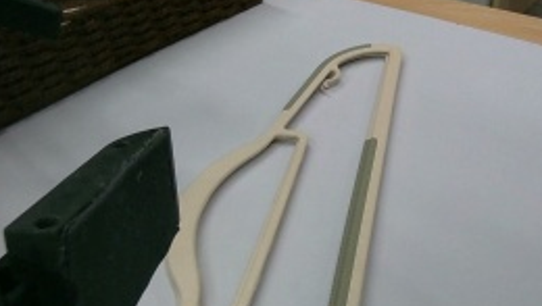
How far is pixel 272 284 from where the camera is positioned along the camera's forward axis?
10.14 inches

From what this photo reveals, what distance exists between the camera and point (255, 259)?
27.0 cm

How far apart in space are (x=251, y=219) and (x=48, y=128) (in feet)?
0.738

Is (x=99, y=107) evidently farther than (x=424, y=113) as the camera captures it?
Yes

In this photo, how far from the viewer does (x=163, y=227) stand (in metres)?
0.094

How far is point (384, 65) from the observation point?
397mm

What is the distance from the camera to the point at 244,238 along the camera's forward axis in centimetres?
28.6

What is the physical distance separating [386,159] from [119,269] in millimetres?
258

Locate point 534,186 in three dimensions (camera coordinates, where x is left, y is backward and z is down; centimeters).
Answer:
(-16.7, -27.0, 2.2)

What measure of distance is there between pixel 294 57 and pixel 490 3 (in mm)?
1288

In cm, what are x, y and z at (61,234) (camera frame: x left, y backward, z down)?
(2.8, -6.6, 1.1)

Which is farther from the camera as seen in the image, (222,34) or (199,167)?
(222,34)

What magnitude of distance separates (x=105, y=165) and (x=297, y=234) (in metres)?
0.208

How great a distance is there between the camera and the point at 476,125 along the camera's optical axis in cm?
32.2

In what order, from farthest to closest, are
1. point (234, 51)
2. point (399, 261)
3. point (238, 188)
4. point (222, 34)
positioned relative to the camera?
1. point (222, 34)
2. point (234, 51)
3. point (238, 188)
4. point (399, 261)

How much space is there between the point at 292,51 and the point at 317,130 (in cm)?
13.2

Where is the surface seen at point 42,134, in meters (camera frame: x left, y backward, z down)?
(0.191, -0.411, -0.017)

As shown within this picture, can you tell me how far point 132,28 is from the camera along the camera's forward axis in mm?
462

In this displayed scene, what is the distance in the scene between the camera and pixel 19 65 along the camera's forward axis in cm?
41.1

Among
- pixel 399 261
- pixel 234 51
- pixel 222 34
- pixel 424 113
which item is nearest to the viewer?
pixel 399 261

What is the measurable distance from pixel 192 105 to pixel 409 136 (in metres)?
0.191

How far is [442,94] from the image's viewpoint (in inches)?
14.00

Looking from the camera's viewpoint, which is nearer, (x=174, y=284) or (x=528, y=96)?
(x=174, y=284)
